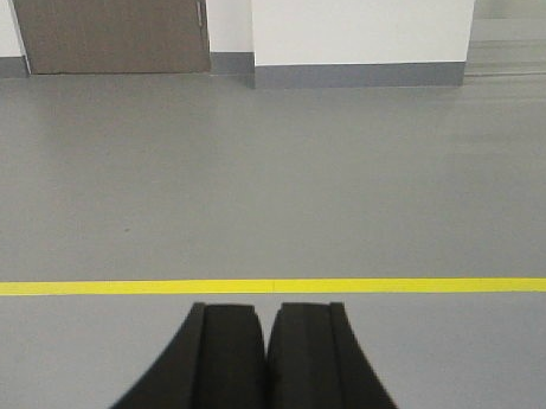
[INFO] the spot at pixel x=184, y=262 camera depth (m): 1.61
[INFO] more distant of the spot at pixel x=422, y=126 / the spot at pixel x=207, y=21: spot at pixel x=207, y=21
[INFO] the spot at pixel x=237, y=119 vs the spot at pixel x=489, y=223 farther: spot at pixel x=237, y=119
